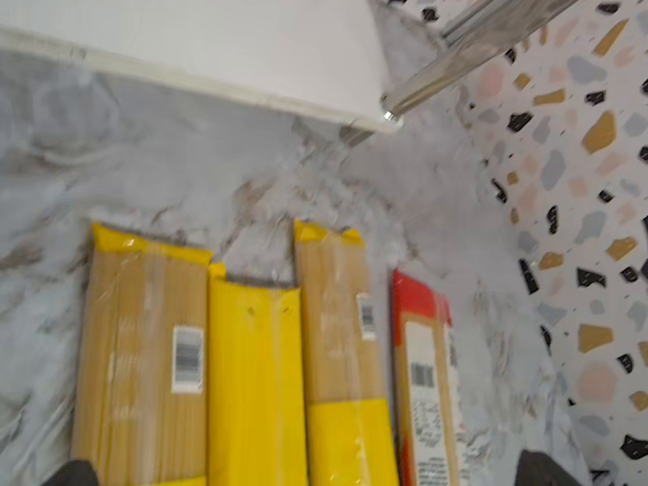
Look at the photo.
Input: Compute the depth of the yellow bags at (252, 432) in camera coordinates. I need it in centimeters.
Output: 30.8
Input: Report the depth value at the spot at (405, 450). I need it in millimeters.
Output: 422
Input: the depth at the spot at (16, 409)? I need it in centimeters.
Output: 25.2
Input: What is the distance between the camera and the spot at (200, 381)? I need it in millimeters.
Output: 302
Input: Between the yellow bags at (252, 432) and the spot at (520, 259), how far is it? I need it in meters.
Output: 0.636
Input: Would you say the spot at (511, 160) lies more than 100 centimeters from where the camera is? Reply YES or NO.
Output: NO.
